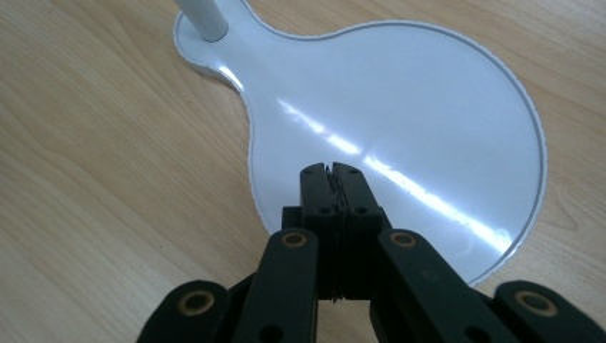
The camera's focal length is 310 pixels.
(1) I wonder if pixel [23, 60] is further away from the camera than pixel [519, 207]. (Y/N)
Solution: Y
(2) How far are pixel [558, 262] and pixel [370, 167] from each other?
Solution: 11.5 cm
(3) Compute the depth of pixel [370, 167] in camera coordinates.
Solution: 18.4 cm
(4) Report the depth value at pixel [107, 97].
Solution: 23.3 cm
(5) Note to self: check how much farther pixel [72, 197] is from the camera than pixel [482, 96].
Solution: 4.6 cm
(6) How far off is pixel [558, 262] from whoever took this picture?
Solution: 17.1 cm
